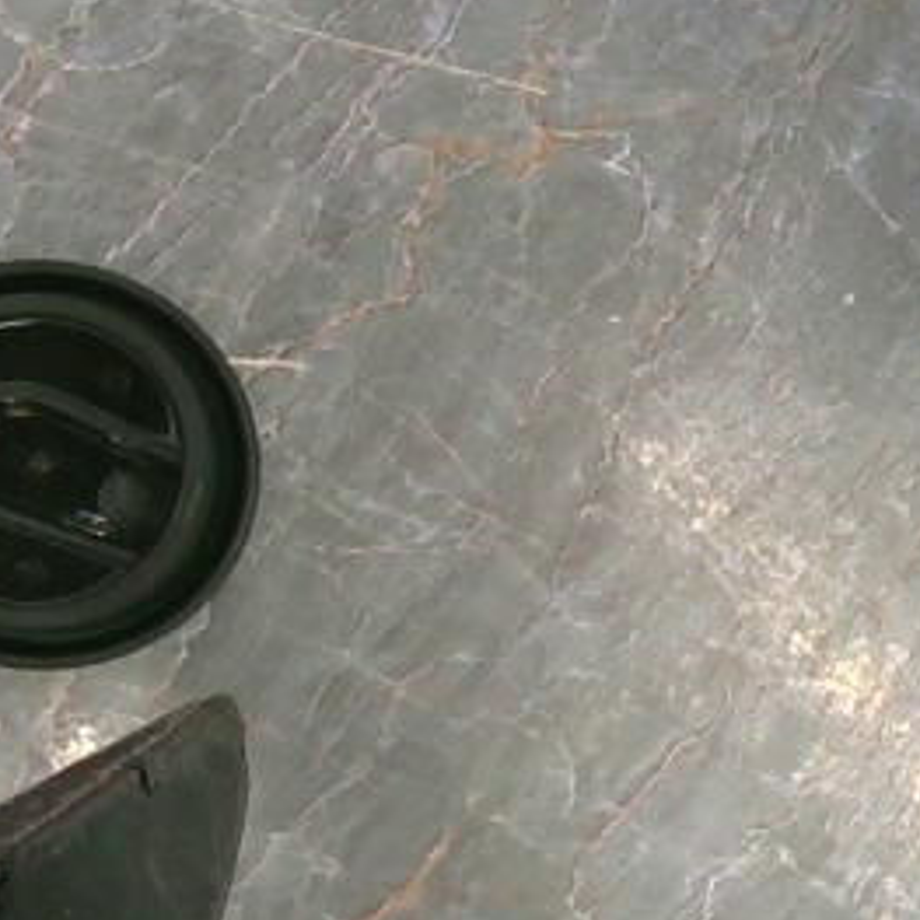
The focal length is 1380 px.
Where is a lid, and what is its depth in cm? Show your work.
Location: (36, 432)
Opposite edges: (40, 264), (40, 666)
Apparent size = 666 - 264 = 402 px
Physical size ≈ 8.7 cm
Depth = focal length · physical size / apparent size = 1380 · 8.7 / 402 = 29.9 cm
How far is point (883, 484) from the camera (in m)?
0.358
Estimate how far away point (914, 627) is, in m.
0.361
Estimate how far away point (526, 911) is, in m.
0.333
